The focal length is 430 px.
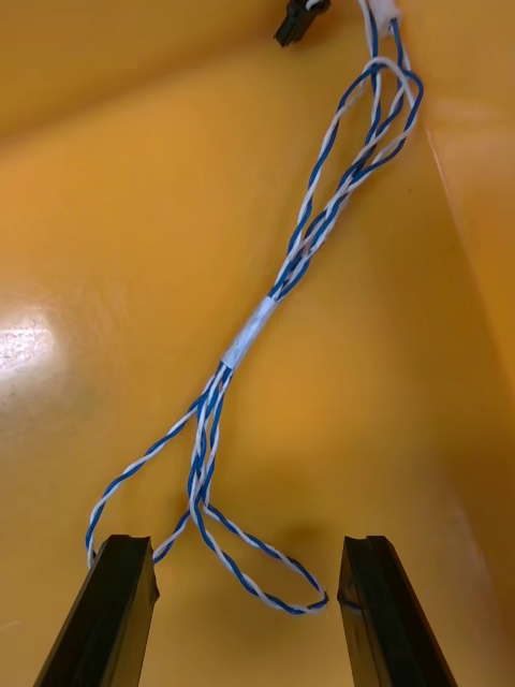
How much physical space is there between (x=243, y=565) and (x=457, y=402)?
2.90 inches

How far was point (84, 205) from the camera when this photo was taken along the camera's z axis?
4.21 inches

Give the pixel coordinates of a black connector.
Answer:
[295, 15]

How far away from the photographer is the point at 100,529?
0.115 m

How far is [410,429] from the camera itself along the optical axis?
0.375 ft

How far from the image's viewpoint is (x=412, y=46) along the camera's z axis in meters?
0.100

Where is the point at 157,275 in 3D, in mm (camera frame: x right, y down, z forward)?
(-23, -17, 109)

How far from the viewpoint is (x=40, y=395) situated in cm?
11.0

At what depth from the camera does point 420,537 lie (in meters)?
0.117

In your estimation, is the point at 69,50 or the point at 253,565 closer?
the point at 69,50

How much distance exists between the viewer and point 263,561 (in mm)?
116

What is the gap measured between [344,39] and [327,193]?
0.038 m

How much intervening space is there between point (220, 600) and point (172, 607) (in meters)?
0.014

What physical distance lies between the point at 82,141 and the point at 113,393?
0.211 feet

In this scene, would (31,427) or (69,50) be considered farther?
(31,427)

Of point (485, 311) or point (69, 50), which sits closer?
point (69, 50)

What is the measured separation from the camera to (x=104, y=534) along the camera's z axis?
4.52 inches

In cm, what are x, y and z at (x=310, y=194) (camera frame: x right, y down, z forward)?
(1.6, -3.7, 10.7)
